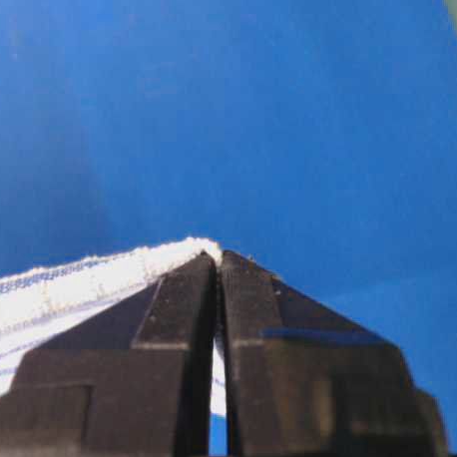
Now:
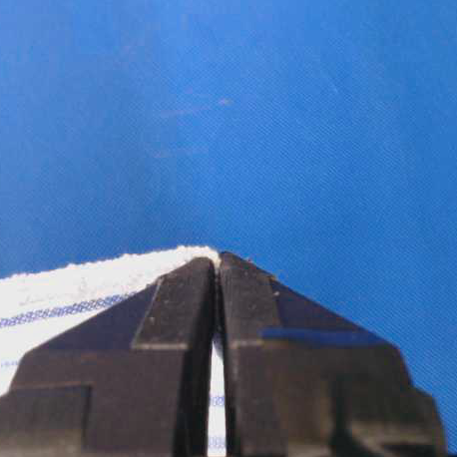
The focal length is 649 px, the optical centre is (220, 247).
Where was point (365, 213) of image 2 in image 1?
[319, 125]
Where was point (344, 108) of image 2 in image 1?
[297, 56]
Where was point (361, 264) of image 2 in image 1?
[319, 160]
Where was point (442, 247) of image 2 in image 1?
[379, 147]
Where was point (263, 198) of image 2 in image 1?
[242, 117]
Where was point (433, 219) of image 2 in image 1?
[371, 128]
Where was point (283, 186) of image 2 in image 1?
[256, 109]
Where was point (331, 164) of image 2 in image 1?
[291, 93]
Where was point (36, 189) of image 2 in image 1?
[77, 117]
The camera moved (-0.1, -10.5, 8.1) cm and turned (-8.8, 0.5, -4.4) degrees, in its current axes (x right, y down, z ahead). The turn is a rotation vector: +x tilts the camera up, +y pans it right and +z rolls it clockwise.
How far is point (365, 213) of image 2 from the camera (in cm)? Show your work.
Same point in image 1: (319, 125)
Lens distortion: small
Without the rotation = (319, 125) rotated by (8.8, -0.5, 4.4) degrees = (331, 26)
Shift in y = 26 - 213 = -187 px
Pixels from centre = 26 - 247 = -221 px
Depth = (focal length · move down - pixels from centre · move ahead) / shift = (649 · (-10.5) - (-221) · 8.1) / (-187) = (-6814.5 - (-1790.1)) / (-187) = -5024.4 / (-187) = 26.9 cm
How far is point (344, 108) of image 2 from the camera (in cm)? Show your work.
Same point in image 1: (297, 56)
Lens distortion: small
Without the rotation = (297, 56) rotated by (8.8, -0.5, 4.4) degrees = (315, -51)
Shift in y = -51 - 108 = -159 px
Pixels from centre = -51 - 247 = -298 px
Depth = (focal length · move down - pixels from centre · move ahead) / shift = (649 · (-10.5) - (-298) · 8.1) / (-159) = (-6814.5 - (-2413.8)) / (-159) = -4400.7 / (-159) = 27.7 cm
